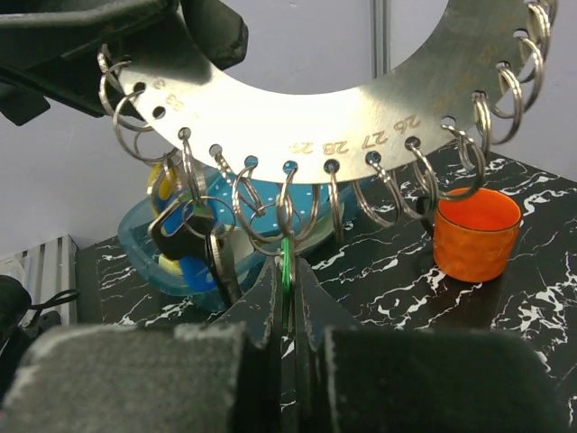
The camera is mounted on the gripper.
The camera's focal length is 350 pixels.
(1) Which is nearest the camera out of pixel 97,322 and pixel 101,216?
Solution: Pixel 97,322
(2) Find the distance between pixel 544,350 and the camera. In centimeters, please.
Solution: Approximately 3.3 centimeters
(3) Estimate how far from the lens pixel 283,31 is. In centimeters, please.
Solution: Approximately 65.8 centimeters
(4) What's the depth of pixel 305,251 in this frame? In centimeters, please.
Solution: Approximately 48.9 centimeters
(5) How much is the distance from pixel 101,216 to pixel 283,31? In centimeters, please.
Solution: Approximately 48.9 centimeters
